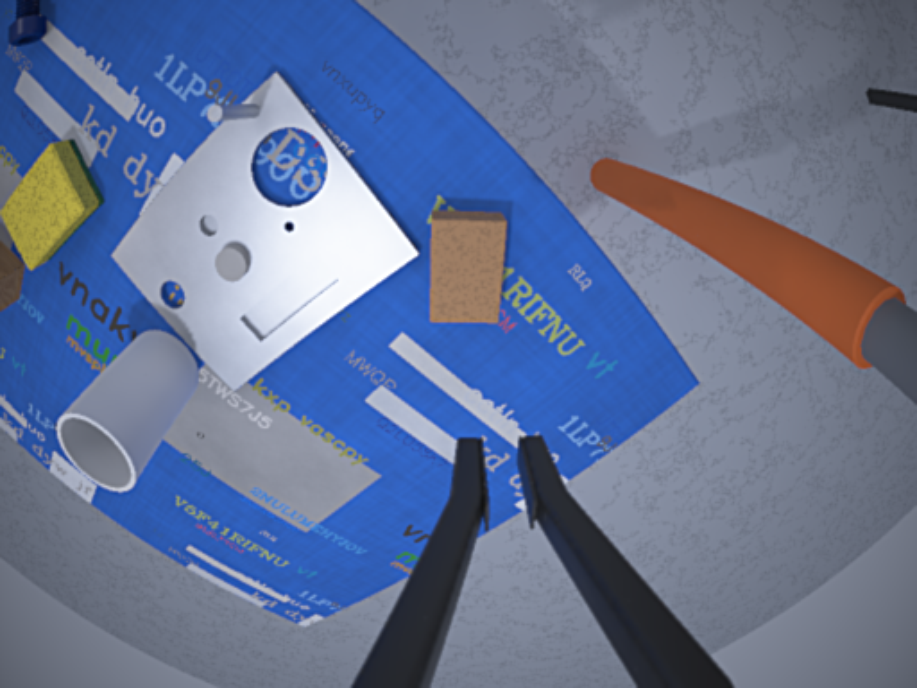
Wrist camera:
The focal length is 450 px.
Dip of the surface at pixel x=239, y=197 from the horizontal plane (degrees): 0
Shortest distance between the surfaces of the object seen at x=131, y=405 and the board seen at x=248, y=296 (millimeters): 10
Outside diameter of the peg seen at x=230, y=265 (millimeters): 22
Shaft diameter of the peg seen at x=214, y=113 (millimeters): 8
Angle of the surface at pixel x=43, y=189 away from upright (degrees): 90
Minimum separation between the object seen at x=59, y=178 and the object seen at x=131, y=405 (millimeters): 96
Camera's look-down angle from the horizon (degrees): 61
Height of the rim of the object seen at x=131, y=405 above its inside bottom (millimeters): 99
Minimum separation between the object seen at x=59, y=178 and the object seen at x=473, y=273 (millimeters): 231
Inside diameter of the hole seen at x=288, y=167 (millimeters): 48
